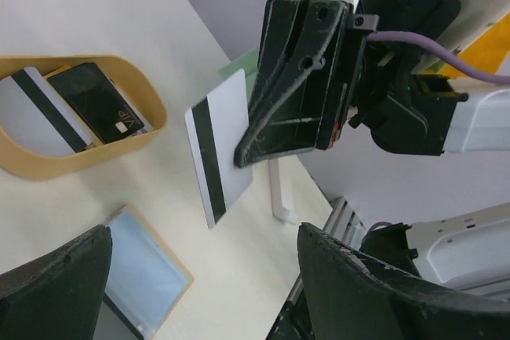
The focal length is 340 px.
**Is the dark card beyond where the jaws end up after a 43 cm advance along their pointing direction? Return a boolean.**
False

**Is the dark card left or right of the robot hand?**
Left.

